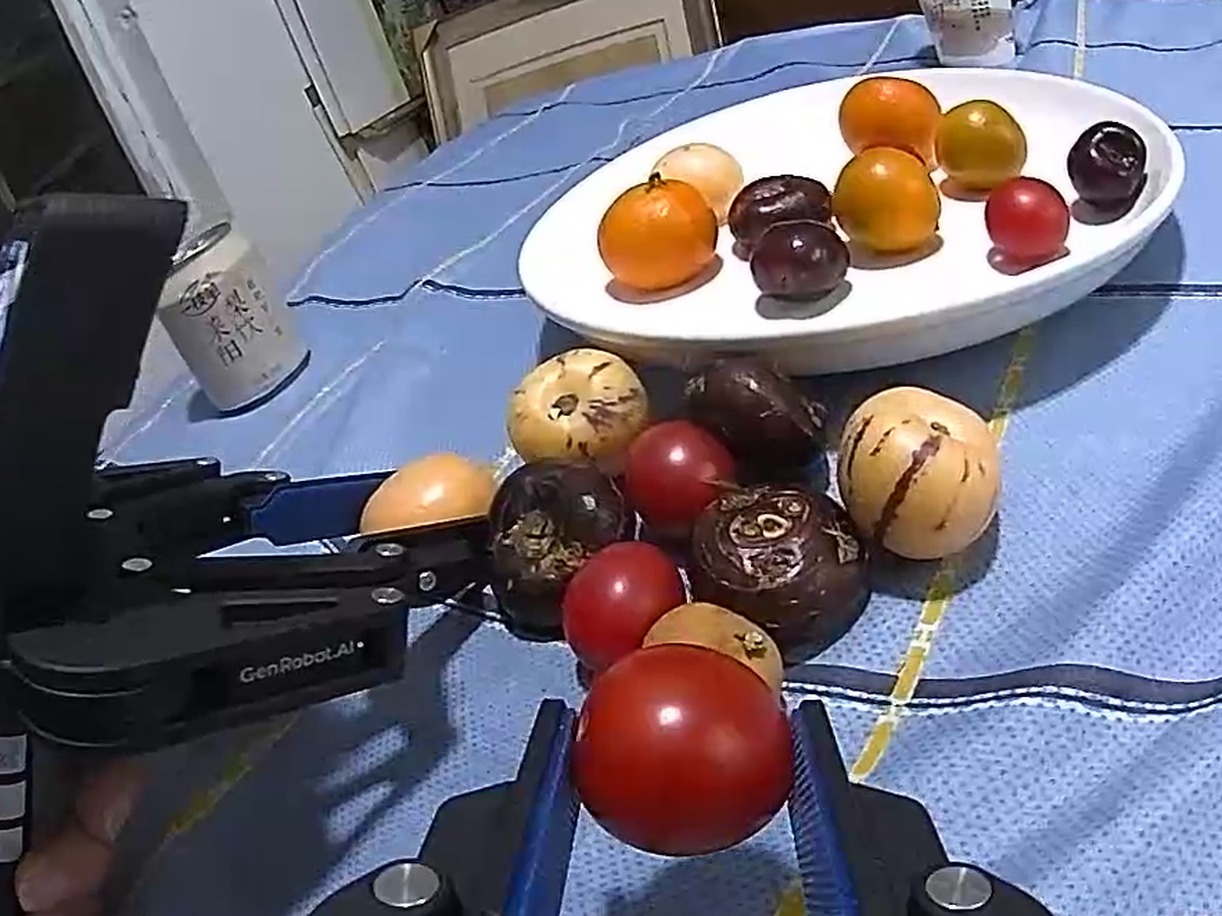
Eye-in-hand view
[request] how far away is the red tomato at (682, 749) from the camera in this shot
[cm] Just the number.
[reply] 10.5
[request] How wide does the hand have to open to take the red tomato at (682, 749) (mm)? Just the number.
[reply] 29
